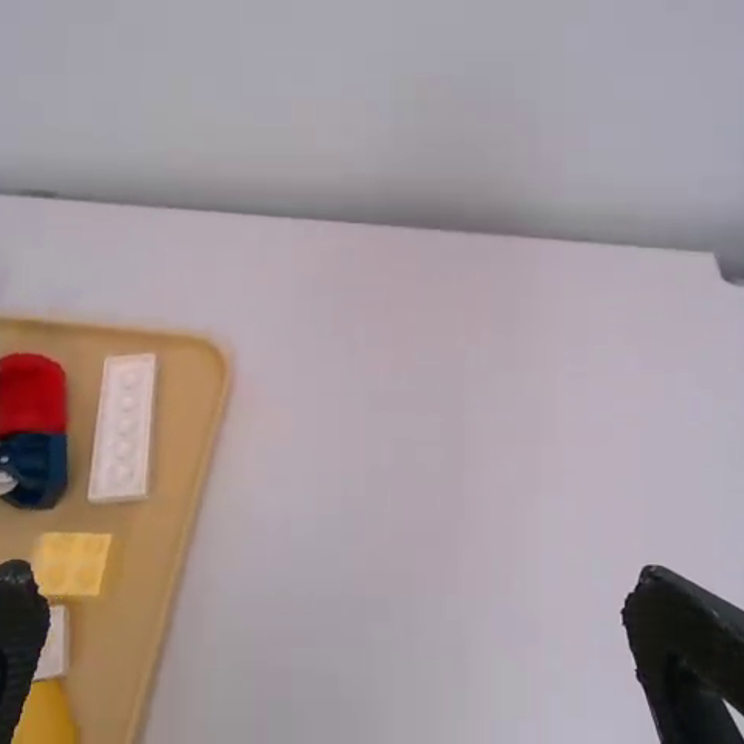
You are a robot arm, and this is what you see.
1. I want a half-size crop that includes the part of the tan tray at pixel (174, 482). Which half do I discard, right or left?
Right
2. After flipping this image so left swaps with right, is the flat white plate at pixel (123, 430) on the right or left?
Right
